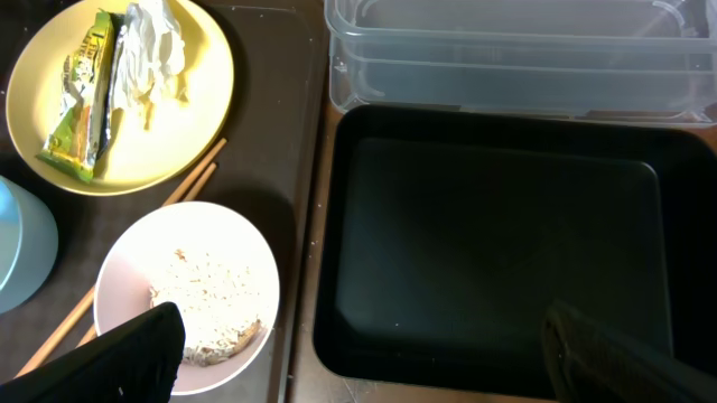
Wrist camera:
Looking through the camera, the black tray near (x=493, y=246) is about 28.0 cm away.
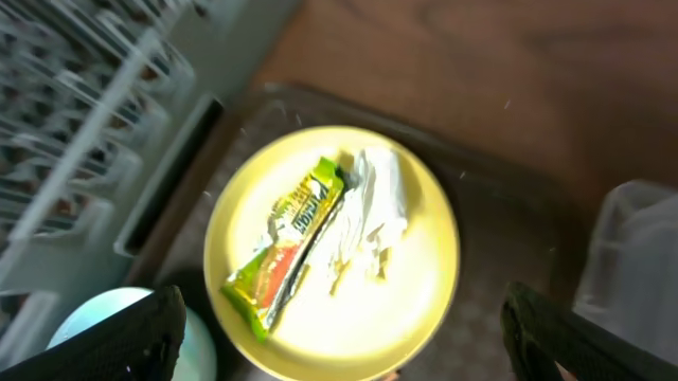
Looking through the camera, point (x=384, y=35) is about 31.8 cm away.
